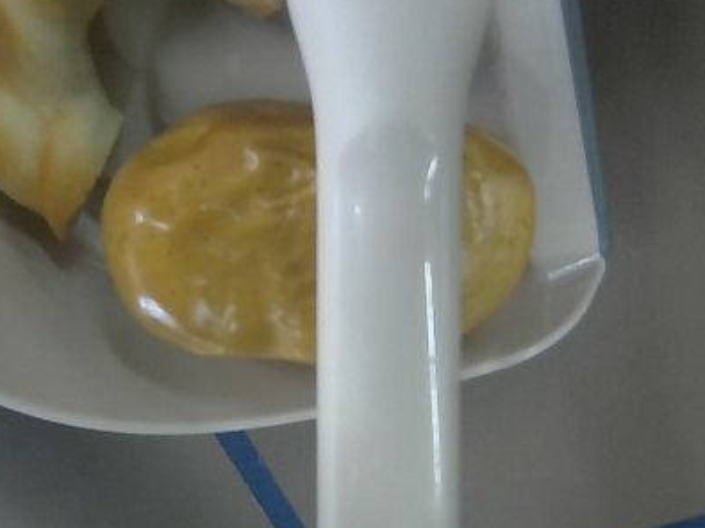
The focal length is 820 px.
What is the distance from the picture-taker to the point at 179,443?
10.16 inches

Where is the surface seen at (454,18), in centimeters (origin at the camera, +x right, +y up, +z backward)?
(1.5, 3.7, -12.7)

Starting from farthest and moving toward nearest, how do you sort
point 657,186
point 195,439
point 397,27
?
1. point 195,439
2. point 657,186
3. point 397,27

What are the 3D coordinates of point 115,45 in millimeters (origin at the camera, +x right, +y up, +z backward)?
(-57, 53, -201)

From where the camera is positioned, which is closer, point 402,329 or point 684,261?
point 402,329

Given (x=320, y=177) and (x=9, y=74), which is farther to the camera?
(x=9, y=74)

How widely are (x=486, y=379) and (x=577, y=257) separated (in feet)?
0.150

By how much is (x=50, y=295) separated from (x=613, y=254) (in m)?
0.152

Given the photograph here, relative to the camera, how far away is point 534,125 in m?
0.206

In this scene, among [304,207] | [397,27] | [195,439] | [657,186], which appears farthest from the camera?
[195,439]

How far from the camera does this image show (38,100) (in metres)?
0.194

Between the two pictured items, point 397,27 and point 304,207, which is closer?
point 397,27

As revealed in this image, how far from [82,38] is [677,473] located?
20.9cm

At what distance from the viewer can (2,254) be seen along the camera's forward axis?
21.9cm

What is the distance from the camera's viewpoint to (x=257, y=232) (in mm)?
181

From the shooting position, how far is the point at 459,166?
0.132 meters

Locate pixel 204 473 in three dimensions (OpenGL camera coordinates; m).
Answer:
(-0.048, -0.068, -0.263)

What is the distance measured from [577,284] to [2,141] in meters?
0.150

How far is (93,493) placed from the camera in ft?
0.884

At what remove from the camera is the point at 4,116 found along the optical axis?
195 mm

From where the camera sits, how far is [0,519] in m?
0.279

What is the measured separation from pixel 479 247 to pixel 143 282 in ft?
0.253

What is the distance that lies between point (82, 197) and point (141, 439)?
8.9 centimetres
